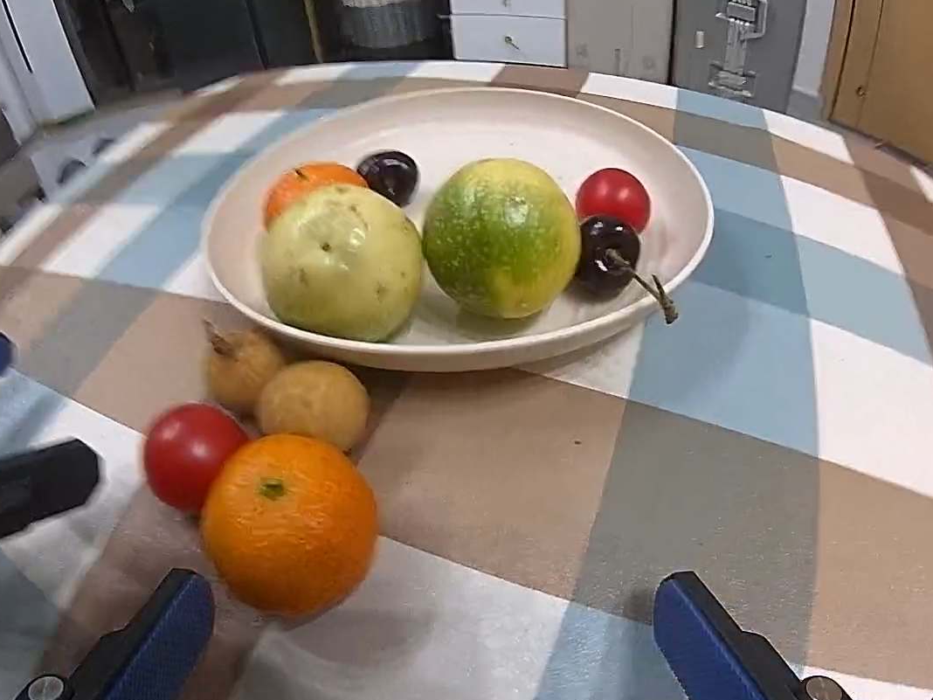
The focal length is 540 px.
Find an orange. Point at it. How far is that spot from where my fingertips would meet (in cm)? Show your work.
Where the fingertips would meet: at (438, 578), depth ≈ 12.9 cm
Orange: at (287, 513), depth ≈ 11.9 cm
Ahead = object depth - fingertip depth = 11.9 - 12.9 = -1.0 cm
Right of the fingertips ≈ -3.5 cm
Down from the fingertips ≈ -1.7 cm
Straight-line distance = √(ahead² + right² + down²) = √((-1.0)² + (-3.5)² + (-1.7)²) = 4.0 cm
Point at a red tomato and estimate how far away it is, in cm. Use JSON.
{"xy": [190, 442], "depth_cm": 14.1}
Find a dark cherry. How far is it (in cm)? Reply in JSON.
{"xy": [390, 169], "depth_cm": 22.8}
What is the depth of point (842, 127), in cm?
162.6
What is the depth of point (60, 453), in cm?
9.8
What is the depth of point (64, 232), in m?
0.314
